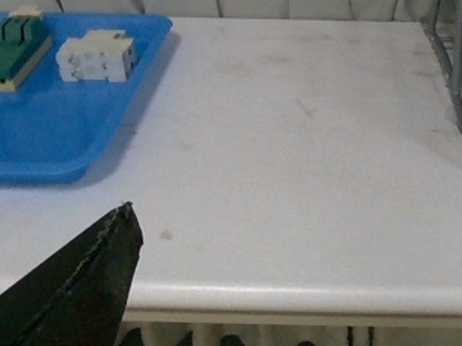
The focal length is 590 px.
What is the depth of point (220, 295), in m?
0.410
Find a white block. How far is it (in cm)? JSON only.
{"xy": [92, 56], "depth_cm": 64.5}
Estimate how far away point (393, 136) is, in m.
0.579
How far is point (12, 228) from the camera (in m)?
0.463
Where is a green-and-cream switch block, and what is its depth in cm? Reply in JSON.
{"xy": [11, 50], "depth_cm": 65.8}
